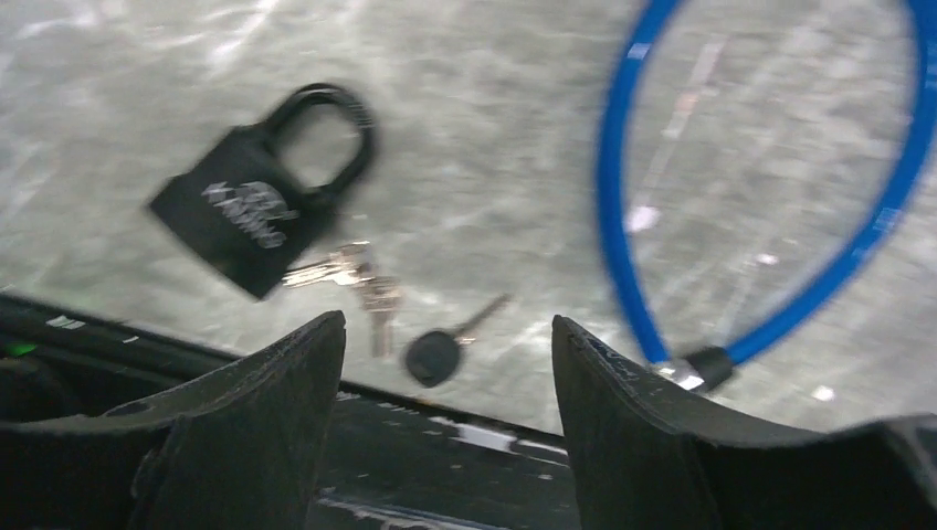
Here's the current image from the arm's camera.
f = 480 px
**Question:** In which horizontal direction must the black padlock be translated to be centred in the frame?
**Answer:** Right

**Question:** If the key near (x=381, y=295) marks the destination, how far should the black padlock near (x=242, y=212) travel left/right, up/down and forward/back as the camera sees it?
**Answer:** Right by 45 millimeters, then down by 34 millimeters, then forward by 47 millimeters

